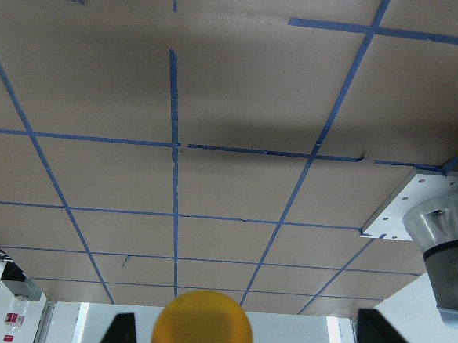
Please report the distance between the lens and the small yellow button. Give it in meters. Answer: 0.135
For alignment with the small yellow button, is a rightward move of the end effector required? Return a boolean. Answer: false
